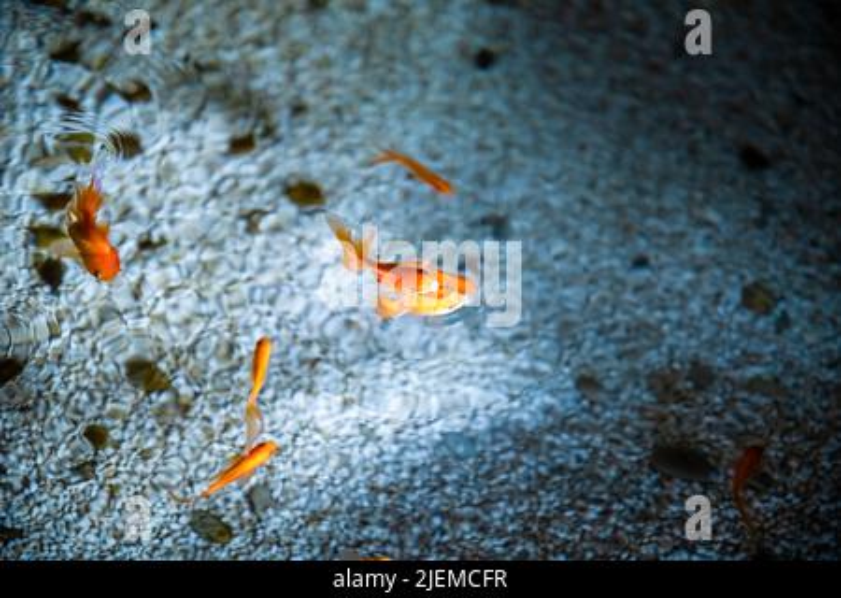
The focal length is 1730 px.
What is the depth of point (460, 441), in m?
1.408
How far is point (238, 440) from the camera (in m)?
1.404
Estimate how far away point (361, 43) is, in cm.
142.1
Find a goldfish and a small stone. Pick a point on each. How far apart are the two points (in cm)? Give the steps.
Goldfish: at (404, 279), depth ≈ 141.4 cm
Small stone: at (681, 462), depth ≈ 139.8 cm
Difference across the image ≈ 26.9 cm
Depth difference = 141.4 - 139.8 = 1.6 cm
Straight-line distance = √(difference across the image² + depth difference²) = √(26.9² + 1.6²) = 26.9 cm
